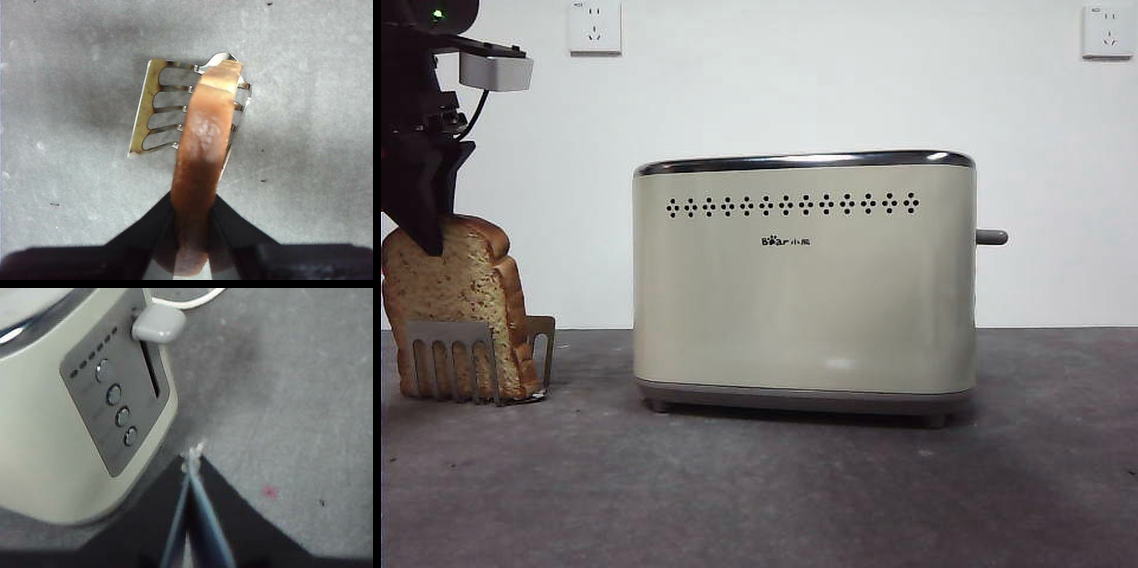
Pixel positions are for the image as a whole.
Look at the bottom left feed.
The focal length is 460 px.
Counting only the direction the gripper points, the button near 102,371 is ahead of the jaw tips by fourteen centimetres.
